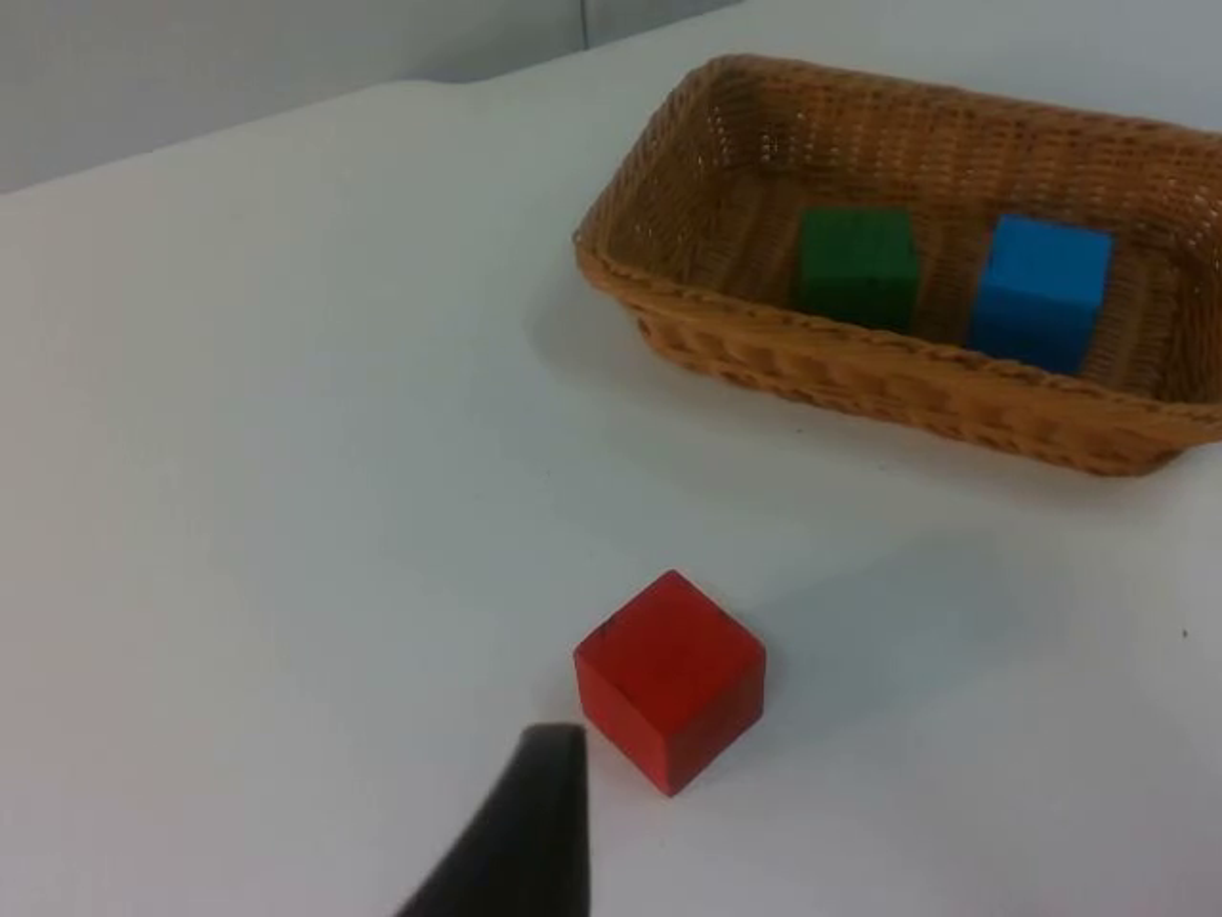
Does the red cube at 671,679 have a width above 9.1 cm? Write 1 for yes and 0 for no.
0
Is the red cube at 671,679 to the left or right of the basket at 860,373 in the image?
Left.
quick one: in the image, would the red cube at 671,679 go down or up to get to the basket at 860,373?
Up.
